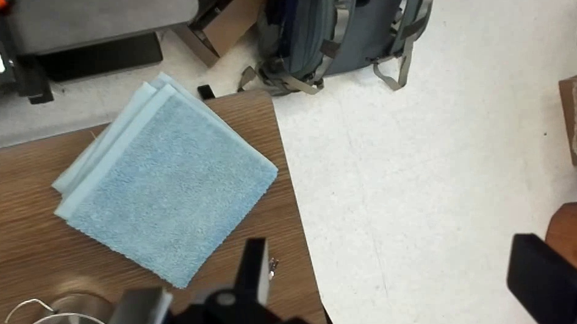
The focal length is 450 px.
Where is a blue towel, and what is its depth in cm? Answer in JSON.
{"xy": [179, 179], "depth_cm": 47.1}
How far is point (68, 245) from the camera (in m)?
0.461
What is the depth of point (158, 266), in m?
0.468
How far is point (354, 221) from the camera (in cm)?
133.1
